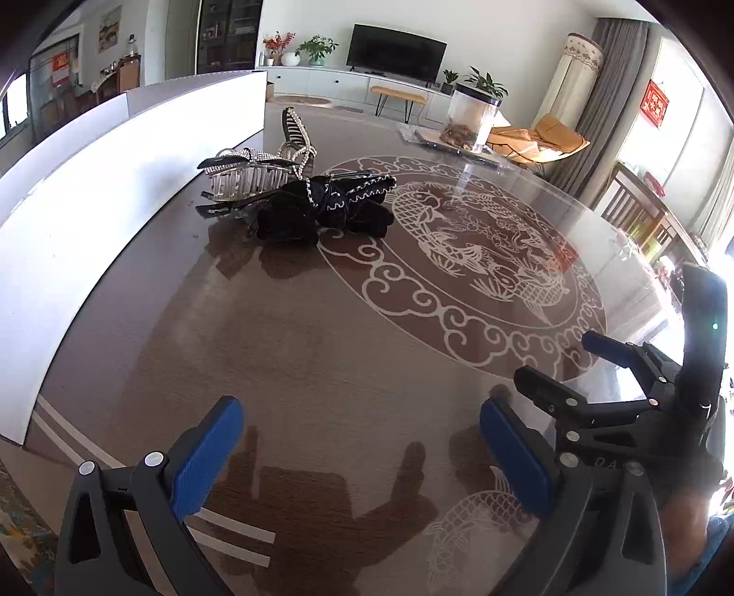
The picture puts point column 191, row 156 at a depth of 22.2 centimeters.
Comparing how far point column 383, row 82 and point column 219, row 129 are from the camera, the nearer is point column 219, row 129.
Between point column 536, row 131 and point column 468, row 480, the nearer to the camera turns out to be point column 468, row 480.
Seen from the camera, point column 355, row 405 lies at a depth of 14.5 centimeters.
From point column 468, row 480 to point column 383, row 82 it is 293.1 centimeters.
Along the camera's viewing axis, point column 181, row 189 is 23.1 centimeters out.
